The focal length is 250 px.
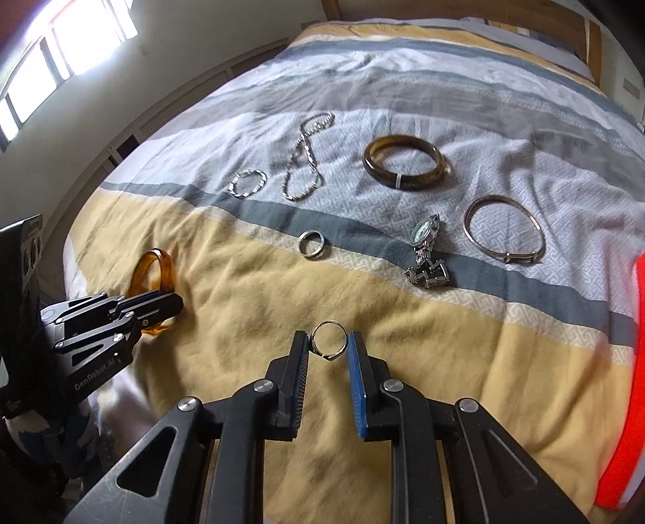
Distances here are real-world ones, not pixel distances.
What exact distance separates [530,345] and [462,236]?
8.6cm

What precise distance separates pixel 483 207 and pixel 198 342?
0.753ft

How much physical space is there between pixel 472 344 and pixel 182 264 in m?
0.23

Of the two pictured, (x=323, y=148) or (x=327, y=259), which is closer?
(x=327, y=259)

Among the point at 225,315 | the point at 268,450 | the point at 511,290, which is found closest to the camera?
the point at 268,450

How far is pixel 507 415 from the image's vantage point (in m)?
0.09

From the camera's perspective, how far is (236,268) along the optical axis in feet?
0.57

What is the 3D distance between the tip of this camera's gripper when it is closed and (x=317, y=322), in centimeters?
1.6

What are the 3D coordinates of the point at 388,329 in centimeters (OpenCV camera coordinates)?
(3.3, 3.0, 13.1)

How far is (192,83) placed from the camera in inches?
39.55

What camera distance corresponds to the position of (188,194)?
0.25 m

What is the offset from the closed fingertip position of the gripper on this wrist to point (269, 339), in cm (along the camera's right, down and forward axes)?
(-3.5, 0.1, 1.1)

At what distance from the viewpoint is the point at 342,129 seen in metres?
0.24

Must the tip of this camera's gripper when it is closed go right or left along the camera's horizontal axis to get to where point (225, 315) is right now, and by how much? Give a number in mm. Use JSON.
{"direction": "left", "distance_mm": 69}

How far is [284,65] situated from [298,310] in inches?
37.64

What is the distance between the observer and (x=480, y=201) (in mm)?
164

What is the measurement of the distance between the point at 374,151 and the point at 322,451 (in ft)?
0.76

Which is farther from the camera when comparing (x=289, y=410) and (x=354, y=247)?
(x=354, y=247)

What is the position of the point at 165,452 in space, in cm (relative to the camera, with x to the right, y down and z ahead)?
(-4.6, 5.0, 4.5)

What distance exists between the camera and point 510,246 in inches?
5.45

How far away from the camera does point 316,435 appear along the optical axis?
103mm

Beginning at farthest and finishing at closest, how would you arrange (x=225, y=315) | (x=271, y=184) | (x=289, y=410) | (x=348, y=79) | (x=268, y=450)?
(x=348, y=79) → (x=271, y=184) → (x=225, y=315) → (x=268, y=450) → (x=289, y=410)

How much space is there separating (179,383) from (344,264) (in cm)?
13.8

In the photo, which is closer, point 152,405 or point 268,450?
point 268,450

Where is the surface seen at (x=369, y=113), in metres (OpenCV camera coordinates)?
(0.050, -0.196, 0.254)

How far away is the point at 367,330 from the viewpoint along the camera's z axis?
133 millimetres

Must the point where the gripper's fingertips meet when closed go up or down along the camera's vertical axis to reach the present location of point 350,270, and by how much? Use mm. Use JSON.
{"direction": "up", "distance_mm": 39}
